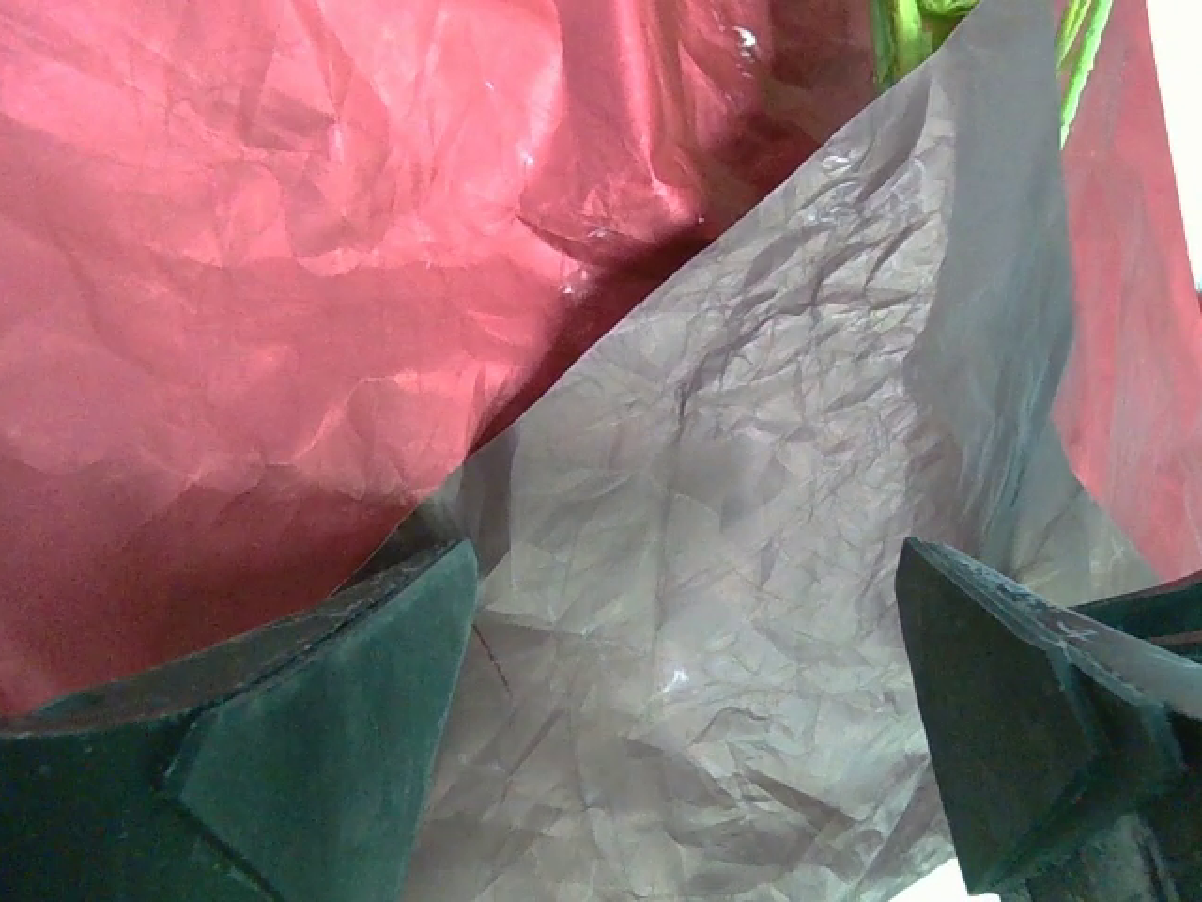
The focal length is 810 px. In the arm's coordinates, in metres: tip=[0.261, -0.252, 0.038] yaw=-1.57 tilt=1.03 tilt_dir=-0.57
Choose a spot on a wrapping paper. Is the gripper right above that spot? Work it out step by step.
Wrapping paper: at (693, 544)
Spot straight below the gripper: (614, 547)
Offset right in the image ≈ 0.019 m
Offset up in the image ≈ -0.001 m
Image right, in the arm's axes = (cos(yaw), sin(yaw)) = (cos(-1.57), sin(-1.57)) = (0.001, -1.000)
Image up, in the arm's axes = (-sin(yaw), cos(yaw)) = (1.000, 0.001)
Move = offset right · image right + offset up · image up = 0.019 · (0.001, -1.000) + (-0.001) · (1.000, 0.001) = (-0.001, -0.019) m
Goal = tip + move = (0.261, -0.252) + (-0.001, -0.019) = (0.260, -0.271) m
Distance to move = √((-0.001)² + (-0.019)²) = 0.019 m
Lined up (within 0.02 m)? 0.019 < 0.02, so yes
